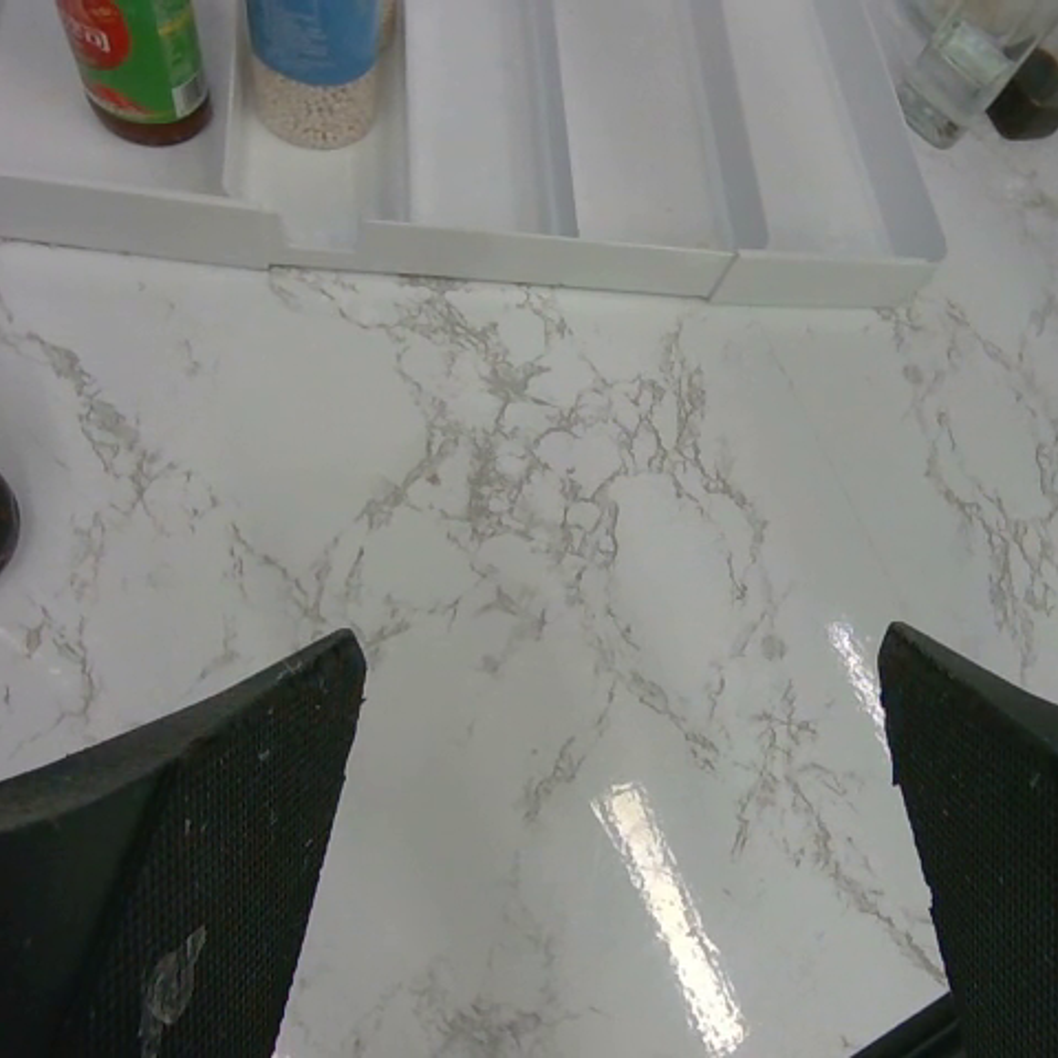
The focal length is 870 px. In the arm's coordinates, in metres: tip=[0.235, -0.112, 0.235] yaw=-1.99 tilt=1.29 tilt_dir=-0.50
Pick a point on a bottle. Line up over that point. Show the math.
Bottle: pixel (135, 45)
Where the gripper would land: (476, 786)
Gap right in the picture ≈ -0.170 m
Gap up in the picture ≈ 0.288 m
Picture right, in the arm's axes = (cos(yaw), sin(yaw)) = (cos(-1.99), sin(-1.99)) = (-0.407, -0.913)
Picture up, in the arm's axes = (-sin(yaw), cos(yaw)) = (0.913, -0.407)
Move = gap right × picture right + gap up × picture up = -0.170 × (-0.407, -0.913) + 0.288 × (0.913, -0.407) = (0.332, 0.038) m
Goal = tip + move = (0.235, -0.112) + (0.332, 0.038) = (0.567, -0.074) m
Distance to move = √(0.332² + 0.038²) = 0.334 m
Lined up already (within 0.02 m)? 0.334 ≥ 0.02, so no
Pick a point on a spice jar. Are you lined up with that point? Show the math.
Spice jar: pixel (316, 49)
Where the gripper would land: (476, 786)
Gap right in the picture ≈ -0.099 m
Gap up in the picture ≈ 0.304 m
Picture right, in the arm's axes = (cos(yaw), sin(yaw)) = (cos(-1.99), sin(-1.99)) = (-0.407, -0.913)
Picture up, in the arm's axes = (-sin(yaw), cos(yaw)) = (0.913, -0.407)
Move = gap right × picture right + gap up × picture up = -0.099 × (-0.407, -0.913) + 0.304 × (0.913, -0.407) = (0.318, -0.033) m
Goal = tip + move = (0.235, -0.112) + (0.318, -0.033) = (0.553, -0.145) m
Distance to move = √(0.318² + (-0.033)²) = 0.320 m
Lined up (within 0.02 m)? 0.320 ≥ 0.02, so no
